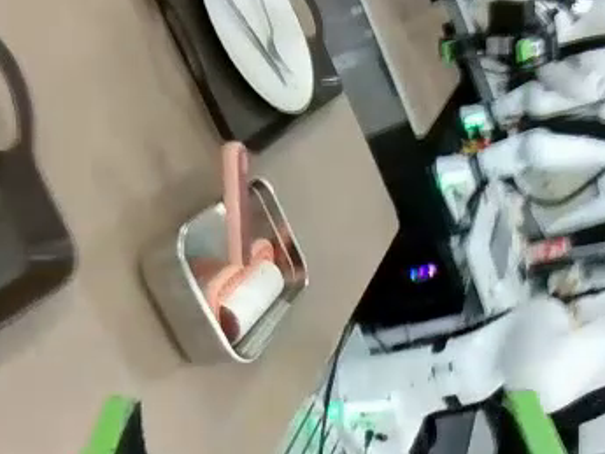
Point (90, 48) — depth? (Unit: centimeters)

~53.2 centimeters

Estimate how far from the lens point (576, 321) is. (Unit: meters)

~0.859 meters

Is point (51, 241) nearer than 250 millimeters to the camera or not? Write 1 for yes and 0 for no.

0

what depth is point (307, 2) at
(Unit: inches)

~41.7 inches

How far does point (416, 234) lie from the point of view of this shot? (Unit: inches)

~80.7 inches

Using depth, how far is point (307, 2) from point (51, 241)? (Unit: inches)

~30.6 inches

